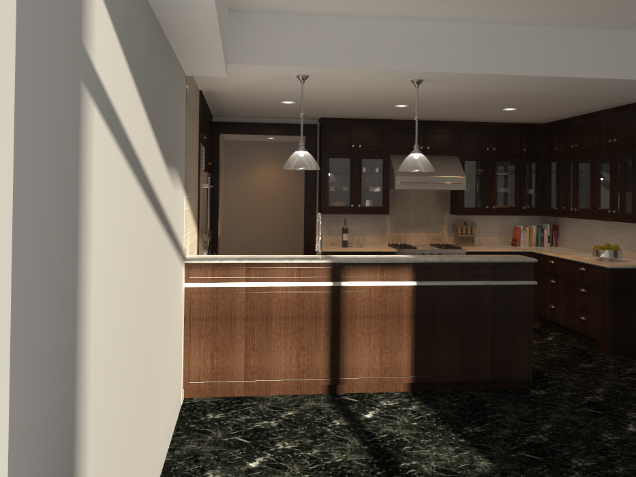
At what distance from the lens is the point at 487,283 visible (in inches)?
195

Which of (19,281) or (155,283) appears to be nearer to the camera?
(19,281)

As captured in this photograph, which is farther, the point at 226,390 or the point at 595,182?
the point at 595,182

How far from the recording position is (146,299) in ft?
9.43

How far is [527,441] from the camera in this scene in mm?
4062

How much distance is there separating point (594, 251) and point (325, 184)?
326 cm

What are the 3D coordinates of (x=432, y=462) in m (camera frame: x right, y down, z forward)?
(0.69, 1.34, 3.75)

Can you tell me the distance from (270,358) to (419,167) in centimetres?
194

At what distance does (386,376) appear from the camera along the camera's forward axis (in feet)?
16.2

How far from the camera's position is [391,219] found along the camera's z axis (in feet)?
27.0

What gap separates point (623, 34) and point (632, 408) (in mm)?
2991

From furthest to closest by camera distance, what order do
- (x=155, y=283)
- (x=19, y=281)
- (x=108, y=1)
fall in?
(x=155, y=283) → (x=108, y=1) → (x=19, y=281)

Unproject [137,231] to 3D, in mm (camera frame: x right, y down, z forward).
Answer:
(-773, -32, 2588)

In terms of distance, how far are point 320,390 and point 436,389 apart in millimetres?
965

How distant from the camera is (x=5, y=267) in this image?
0.93 meters

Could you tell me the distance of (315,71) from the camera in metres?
4.76

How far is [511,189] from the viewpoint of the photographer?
8078mm

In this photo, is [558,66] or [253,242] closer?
[558,66]

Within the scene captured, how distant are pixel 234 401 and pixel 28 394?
3.56 metres

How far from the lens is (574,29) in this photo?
15.8ft

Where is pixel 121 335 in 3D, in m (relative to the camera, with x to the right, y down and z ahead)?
(-0.74, 0.37, 2.32)

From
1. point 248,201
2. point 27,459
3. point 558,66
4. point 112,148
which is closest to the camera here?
point 27,459

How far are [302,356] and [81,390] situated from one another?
3.16 meters
